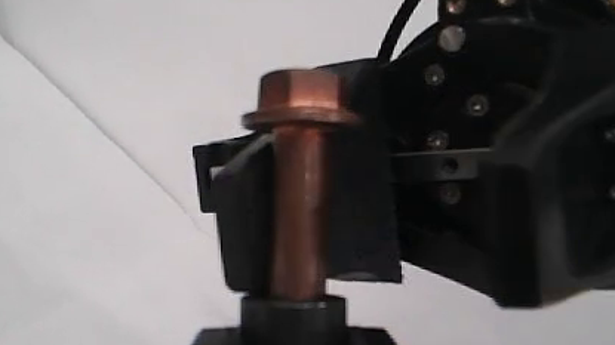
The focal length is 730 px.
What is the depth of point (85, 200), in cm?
66.5
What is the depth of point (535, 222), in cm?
12.7
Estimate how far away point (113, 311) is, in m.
0.577
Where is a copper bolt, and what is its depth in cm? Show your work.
Location: (300, 101)
Edge pixels: (271, 276), (310, 70)
Apparent span = sqrt((310 - 271)^2 + (276 - 70)^2) = 210 px
Physical span ≈ 3.3 cm
Depth = focal length * physical span / apparent span = 730 * 3.3 / 210 = 11.5 cm
